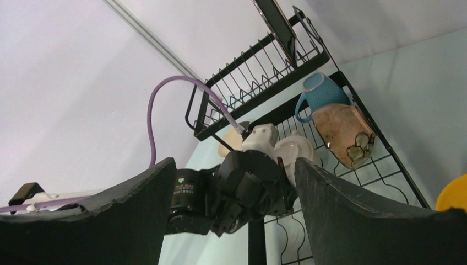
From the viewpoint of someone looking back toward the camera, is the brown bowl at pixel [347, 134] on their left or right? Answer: left
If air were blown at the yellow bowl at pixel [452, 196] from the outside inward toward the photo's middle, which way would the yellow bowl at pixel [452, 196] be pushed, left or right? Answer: left
